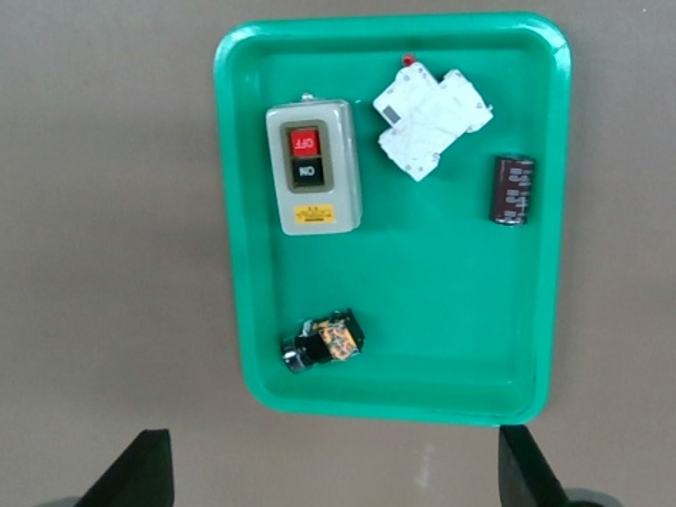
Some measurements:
<question>Gripper needs to go left or right to reach the green tray at (449, 290)?</question>
<answer>right</answer>
<question>Going 20 cm along the direction the fingers point: short of the green tray at (449, 290) still? Yes or no?</question>
<answer>yes</answer>
